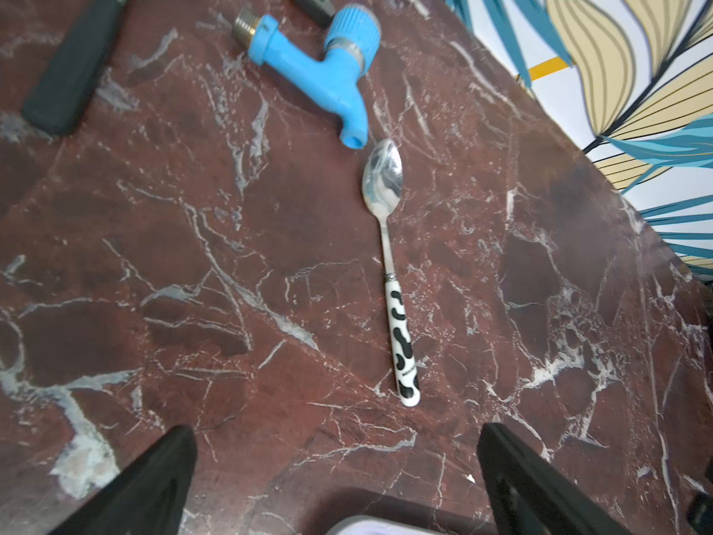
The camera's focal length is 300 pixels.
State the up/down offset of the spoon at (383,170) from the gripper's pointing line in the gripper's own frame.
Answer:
4.7 centimetres up
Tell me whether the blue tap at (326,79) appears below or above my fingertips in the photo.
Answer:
above
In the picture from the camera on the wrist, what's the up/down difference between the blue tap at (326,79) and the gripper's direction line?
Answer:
10.3 centimetres up
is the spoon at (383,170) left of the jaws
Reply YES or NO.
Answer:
NO
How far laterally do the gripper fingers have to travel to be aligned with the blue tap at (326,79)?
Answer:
0.7 centimetres to the left
